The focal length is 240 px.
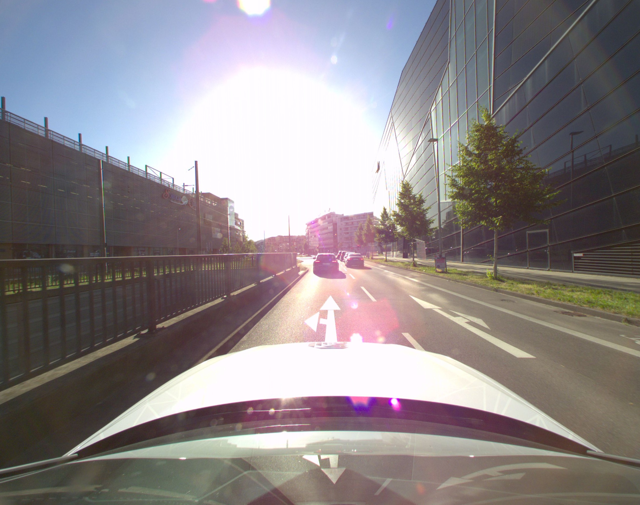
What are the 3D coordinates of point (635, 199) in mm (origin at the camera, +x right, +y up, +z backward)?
(11786, 1933, -9068)

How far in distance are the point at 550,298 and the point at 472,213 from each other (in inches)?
212

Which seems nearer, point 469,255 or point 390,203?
point 469,255

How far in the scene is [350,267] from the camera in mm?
23810

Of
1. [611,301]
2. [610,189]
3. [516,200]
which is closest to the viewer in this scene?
[611,301]

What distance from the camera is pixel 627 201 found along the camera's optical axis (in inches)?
366

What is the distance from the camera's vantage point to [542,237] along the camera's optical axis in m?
13.1

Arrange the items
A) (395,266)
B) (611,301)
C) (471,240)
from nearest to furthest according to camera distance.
(611,301)
(471,240)
(395,266)

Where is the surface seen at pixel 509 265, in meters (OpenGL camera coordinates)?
(12.02, -0.91, -15.58)

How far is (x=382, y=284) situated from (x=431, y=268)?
8206mm

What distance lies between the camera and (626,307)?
5.43 meters

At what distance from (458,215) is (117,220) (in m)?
65.5

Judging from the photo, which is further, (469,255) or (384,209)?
(384,209)

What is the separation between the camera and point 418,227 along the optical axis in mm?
19324

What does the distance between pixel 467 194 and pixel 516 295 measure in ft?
15.7

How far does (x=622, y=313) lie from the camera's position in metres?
5.27

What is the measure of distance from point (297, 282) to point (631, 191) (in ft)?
45.5

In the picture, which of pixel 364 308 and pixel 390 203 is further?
pixel 390 203

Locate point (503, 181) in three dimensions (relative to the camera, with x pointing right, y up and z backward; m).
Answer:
(7.07, 2.73, -9.46)

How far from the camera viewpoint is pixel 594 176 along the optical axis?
10.4 m

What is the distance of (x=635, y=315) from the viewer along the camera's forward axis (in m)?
5.06

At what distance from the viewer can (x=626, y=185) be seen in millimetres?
9355

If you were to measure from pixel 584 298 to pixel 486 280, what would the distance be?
410 centimetres
